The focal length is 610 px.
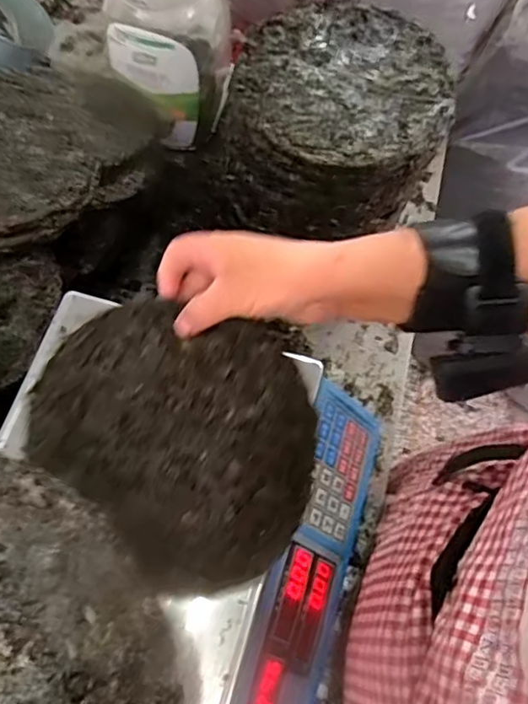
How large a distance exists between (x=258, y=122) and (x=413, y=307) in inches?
10.69

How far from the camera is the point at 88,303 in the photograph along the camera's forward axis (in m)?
0.518

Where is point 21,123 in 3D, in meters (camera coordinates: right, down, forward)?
(-0.239, -0.221, 0.587)

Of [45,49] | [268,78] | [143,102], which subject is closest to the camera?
[268,78]

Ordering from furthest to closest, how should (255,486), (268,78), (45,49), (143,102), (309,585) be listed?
(45,49) → (143,102) → (268,78) → (309,585) → (255,486)

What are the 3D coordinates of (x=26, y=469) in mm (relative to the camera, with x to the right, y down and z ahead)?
(-124, 62, 306)

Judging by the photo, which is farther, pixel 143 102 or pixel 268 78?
pixel 143 102

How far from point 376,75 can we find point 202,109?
0.978ft

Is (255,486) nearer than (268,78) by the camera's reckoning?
Yes

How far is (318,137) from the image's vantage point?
1.837ft

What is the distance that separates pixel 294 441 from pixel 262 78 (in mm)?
360

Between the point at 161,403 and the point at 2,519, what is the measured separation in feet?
0.488

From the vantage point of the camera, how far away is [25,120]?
59.0 cm

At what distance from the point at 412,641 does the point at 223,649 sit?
128 mm

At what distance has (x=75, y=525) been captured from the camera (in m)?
0.306

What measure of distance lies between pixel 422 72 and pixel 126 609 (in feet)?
1.794

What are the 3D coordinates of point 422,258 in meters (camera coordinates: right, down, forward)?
(0.091, -0.054, 0.370)

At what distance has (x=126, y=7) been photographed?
2.217ft

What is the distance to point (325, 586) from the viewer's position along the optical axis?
0.508m

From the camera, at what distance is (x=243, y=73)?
22.76 inches

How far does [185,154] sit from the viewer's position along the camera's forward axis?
2.724 feet

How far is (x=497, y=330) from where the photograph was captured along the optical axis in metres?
0.377
